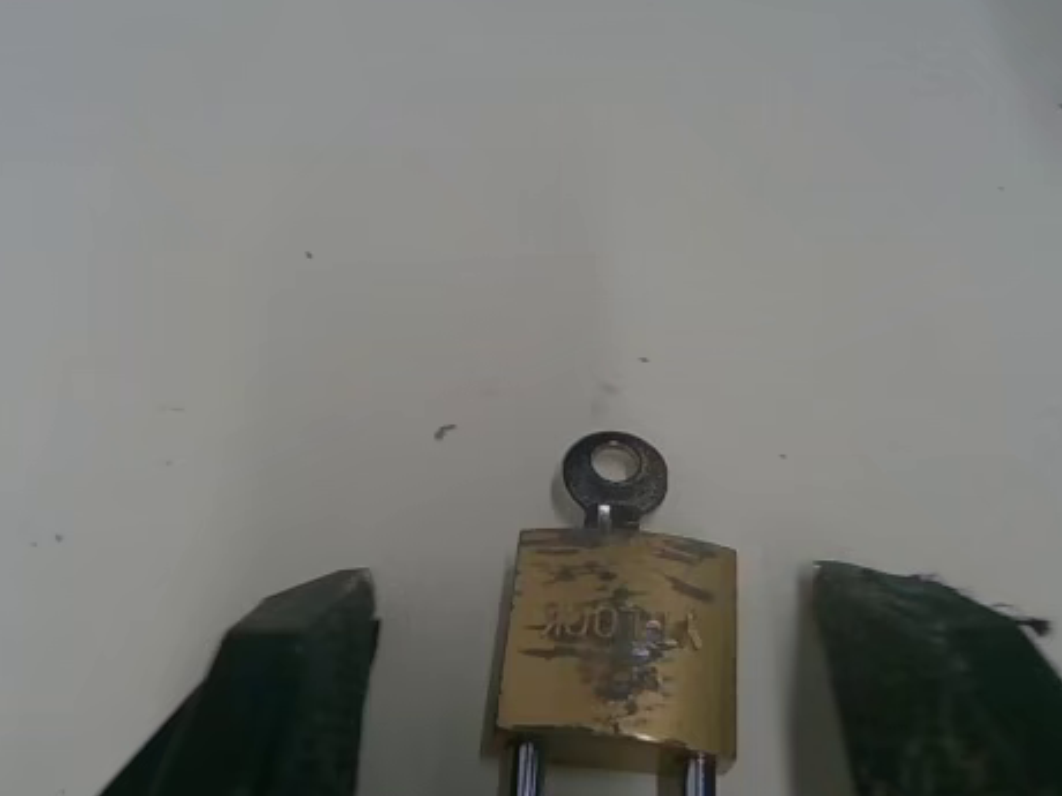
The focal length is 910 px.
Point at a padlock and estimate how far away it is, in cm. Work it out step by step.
Location: (622, 614)
Opposite edges: (499, 694), (735, 694)
Size in pixels = 735 − 499 = 236 px
Physical size ≈ 2.4 cm
Distance = focal length × physical size / size in pixels = 910 × 2.4 / 236 = 9.3 cm
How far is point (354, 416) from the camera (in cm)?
11.9
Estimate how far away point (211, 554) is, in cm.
11.0
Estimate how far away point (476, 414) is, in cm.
11.8
